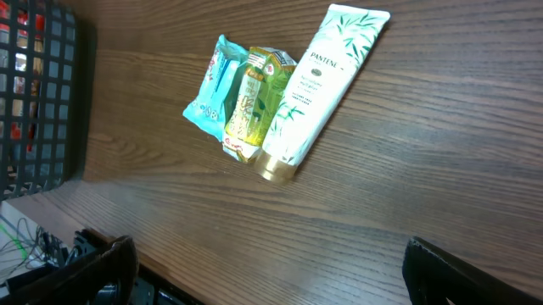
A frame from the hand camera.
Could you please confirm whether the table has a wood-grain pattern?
Yes, it does.
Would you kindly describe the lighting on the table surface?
Soft and fairly even
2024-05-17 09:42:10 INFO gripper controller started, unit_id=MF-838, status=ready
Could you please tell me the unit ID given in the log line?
The unit ID in the log line is MF-838.
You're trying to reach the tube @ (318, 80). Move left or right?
Right.
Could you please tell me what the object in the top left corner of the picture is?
It is a dark plastic basket with a grid of holes in its side.
